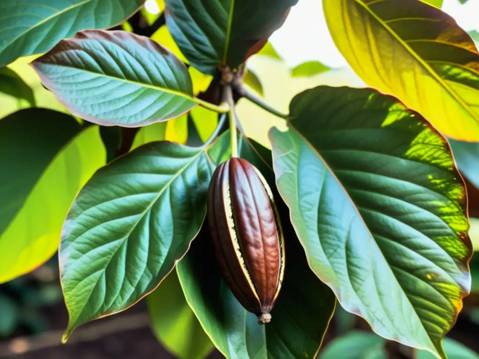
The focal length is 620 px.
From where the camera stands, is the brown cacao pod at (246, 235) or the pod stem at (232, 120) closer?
Going with the brown cacao pod.
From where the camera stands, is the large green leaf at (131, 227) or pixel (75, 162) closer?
Going with the large green leaf at (131, 227).
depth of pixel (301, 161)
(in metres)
Roughly 0.704 metres.
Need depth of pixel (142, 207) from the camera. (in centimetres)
It's 66.9 centimetres away.
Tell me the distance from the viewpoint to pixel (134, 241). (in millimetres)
About 654 millimetres from the camera.
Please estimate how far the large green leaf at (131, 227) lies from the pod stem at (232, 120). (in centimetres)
About 17.5 centimetres apart.
